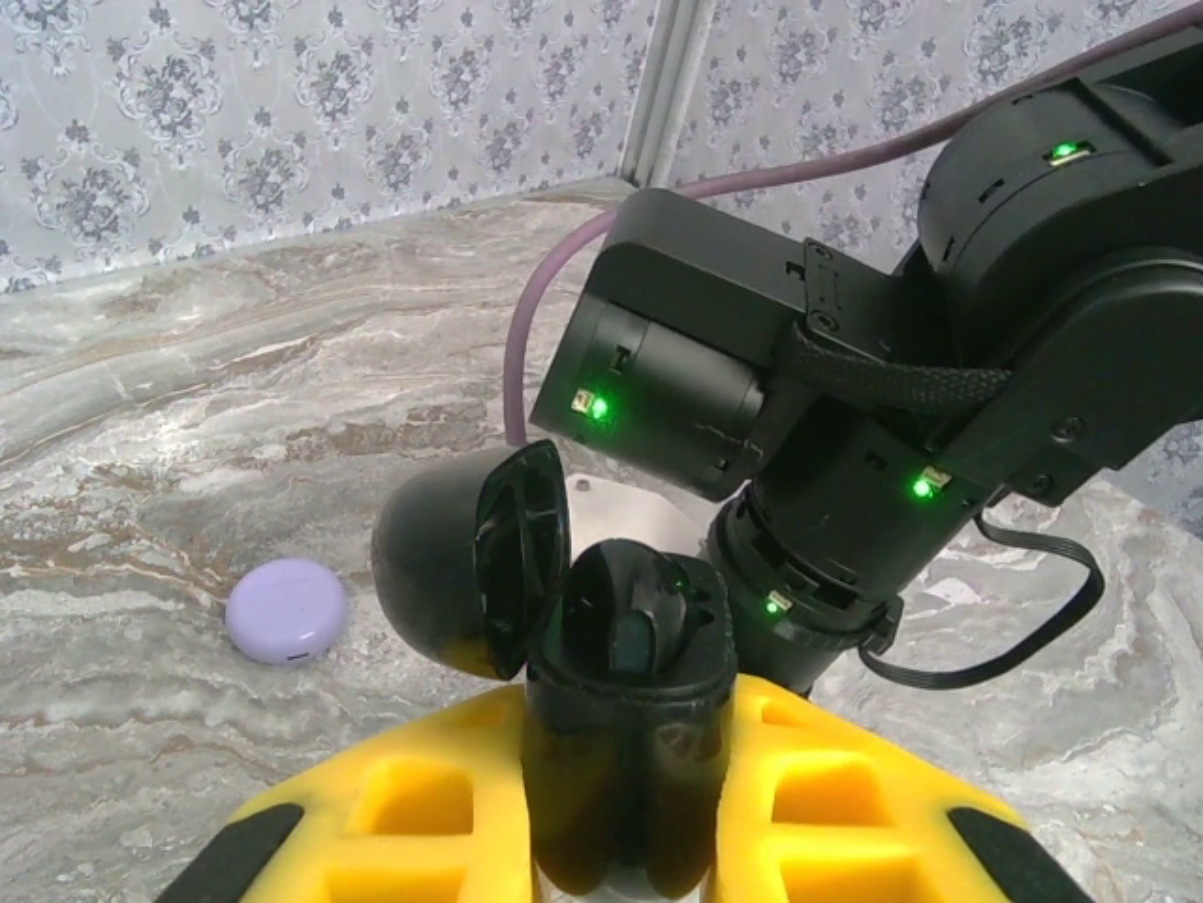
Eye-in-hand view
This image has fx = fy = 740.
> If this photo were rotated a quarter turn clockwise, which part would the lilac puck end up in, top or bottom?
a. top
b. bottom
a
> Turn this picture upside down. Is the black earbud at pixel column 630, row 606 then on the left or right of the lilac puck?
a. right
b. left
b
